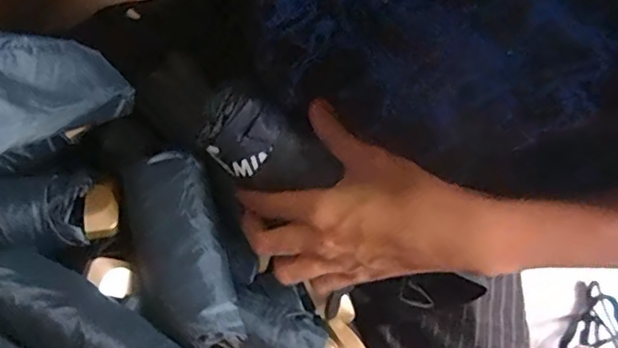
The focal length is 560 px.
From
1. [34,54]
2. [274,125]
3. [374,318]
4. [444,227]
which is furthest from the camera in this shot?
[374,318]

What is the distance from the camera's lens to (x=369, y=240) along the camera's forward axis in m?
0.348

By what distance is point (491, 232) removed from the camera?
33.2cm

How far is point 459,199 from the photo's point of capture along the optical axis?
1.108 feet

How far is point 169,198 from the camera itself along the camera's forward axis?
1.297 ft

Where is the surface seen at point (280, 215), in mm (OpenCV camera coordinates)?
(-21, 28, 374)

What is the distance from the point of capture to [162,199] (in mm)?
396

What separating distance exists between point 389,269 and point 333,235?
1.72 inches

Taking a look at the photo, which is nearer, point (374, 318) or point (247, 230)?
point (247, 230)

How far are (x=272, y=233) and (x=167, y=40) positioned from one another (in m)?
0.216

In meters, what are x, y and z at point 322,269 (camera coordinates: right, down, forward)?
(0.007, 0.063, 0.374)

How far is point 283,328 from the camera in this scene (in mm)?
397

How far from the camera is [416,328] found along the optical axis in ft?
1.702

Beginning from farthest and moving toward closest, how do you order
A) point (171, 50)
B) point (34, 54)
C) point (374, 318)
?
point (374, 318) → point (171, 50) → point (34, 54)

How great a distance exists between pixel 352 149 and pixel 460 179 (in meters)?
0.068

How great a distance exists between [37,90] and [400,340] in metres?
0.373

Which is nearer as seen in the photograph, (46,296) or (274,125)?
(46,296)

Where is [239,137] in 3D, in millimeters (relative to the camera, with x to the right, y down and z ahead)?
(-48, -25, 377)

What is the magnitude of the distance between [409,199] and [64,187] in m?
0.246

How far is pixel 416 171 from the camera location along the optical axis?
0.352m

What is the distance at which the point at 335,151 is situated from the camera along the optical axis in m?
0.372

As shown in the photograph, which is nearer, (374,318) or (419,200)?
(419,200)

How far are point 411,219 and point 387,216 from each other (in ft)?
0.044
